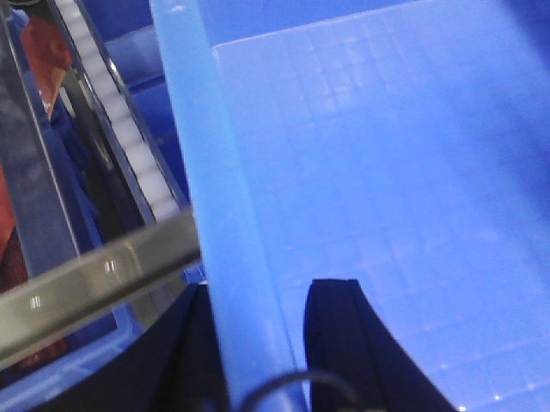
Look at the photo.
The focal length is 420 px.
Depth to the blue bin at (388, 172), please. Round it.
Around 29 cm
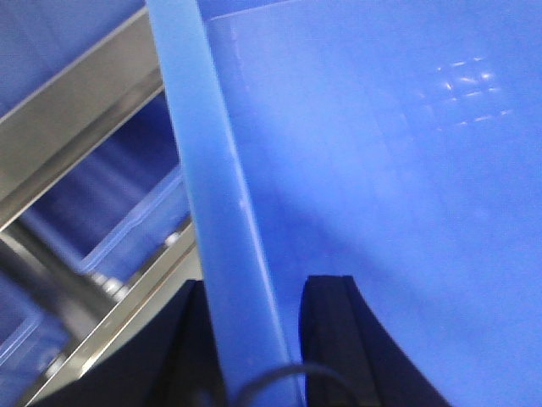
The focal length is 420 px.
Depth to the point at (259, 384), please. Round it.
Around 8 cm
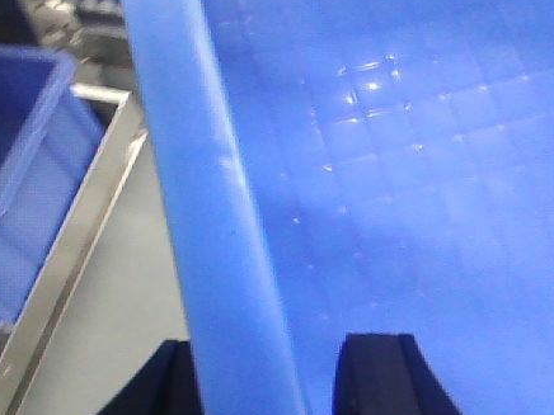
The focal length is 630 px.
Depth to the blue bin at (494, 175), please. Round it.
Around 28 cm
